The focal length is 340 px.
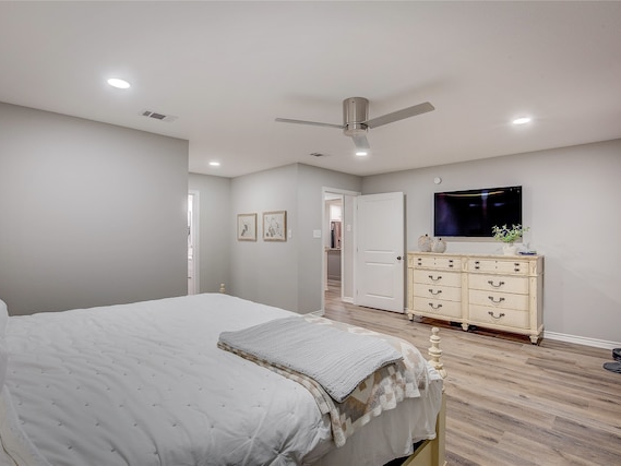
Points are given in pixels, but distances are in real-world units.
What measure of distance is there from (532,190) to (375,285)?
270 centimetres

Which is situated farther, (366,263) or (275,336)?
(366,263)

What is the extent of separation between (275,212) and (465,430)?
12.6 feet

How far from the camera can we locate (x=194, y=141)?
3.92 meters

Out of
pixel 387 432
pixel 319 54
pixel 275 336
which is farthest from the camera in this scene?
pixel 319 54

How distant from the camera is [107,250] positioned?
3.32 metres

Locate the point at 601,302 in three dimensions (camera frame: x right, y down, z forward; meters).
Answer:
(3.34, 0.80, 3.76)

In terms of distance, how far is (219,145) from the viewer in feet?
13.4

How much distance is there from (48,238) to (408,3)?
3.30m

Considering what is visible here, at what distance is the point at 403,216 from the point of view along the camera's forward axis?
540 cm

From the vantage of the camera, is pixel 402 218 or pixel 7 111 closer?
pixel 7 111

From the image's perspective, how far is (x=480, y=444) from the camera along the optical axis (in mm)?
2063

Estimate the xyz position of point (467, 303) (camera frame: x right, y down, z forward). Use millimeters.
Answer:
(2078, 937, 4389)

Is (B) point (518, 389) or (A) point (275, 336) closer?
(A) point (275, 336)

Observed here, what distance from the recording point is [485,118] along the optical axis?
304 centimetres

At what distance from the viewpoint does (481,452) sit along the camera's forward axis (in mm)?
1992

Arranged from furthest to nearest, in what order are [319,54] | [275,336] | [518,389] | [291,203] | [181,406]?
1. [291,203]
2. [518,389]
3. [319,54]
4. [275,336]
5. [181,406]

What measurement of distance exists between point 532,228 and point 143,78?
179 inches

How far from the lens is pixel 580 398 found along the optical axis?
2586 mm

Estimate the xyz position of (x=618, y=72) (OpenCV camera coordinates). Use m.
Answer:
(2.01, -1.05, 2.14)

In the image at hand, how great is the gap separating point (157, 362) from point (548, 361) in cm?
367

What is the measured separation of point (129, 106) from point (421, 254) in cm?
393

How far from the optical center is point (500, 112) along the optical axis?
2.90 m
